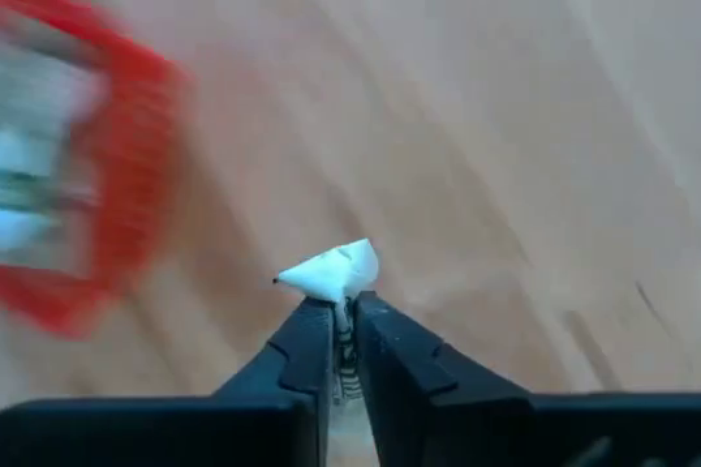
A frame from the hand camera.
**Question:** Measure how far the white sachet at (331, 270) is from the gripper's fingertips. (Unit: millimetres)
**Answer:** 12 millimetres

